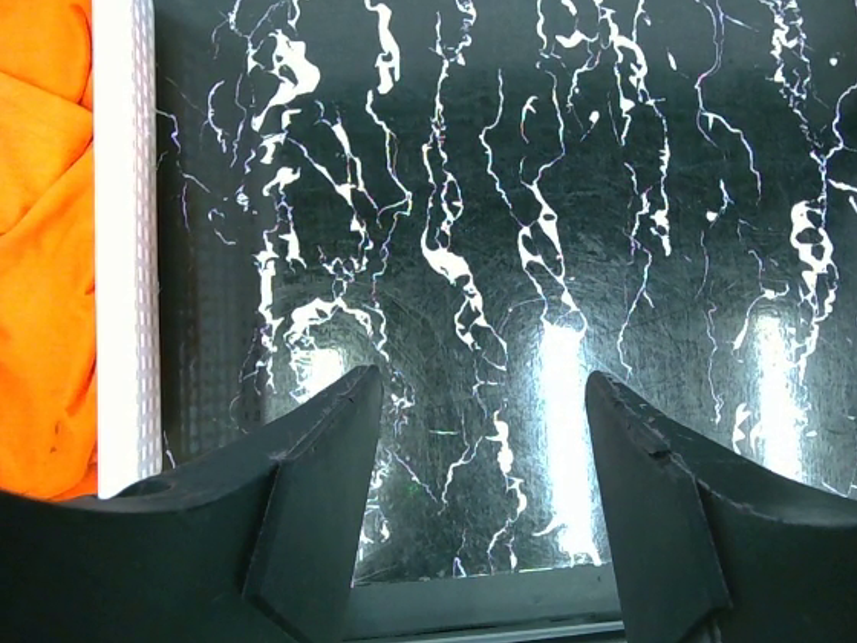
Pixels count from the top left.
Query: Tell me whether the jaws would still fall short of the cloth at (49, 458) once pushed 80 mm along their axis. (yes/no)
Result: No
Query: How far forward is the basket at (127, 336), measured from the fingertips along where the gripper points?
Result: 54 mm
Query: My fingers vs the cloth at (49, 458): how far apart, left to right?
Result: Left by 213 mm
